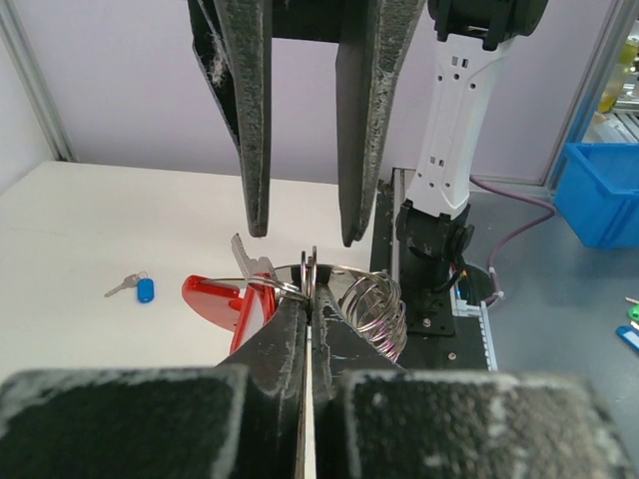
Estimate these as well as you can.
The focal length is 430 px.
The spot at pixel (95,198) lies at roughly 790 mm from the camera.
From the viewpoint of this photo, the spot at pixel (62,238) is 703 mm away.
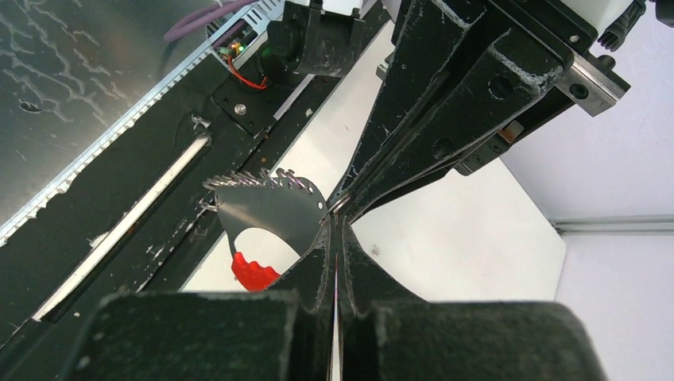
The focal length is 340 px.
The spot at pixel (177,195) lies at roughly 382 mm from the camera.
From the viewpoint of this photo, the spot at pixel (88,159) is 340 mm away.
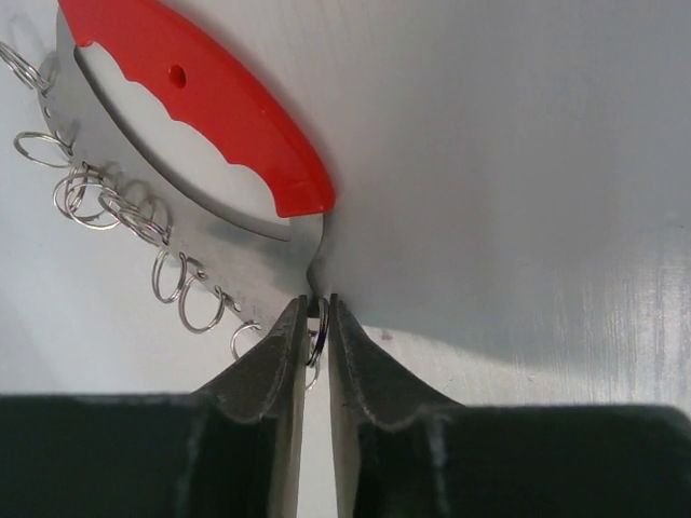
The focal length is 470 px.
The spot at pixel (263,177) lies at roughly 136 mm from the camera.
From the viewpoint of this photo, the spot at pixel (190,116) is 141 mm away.
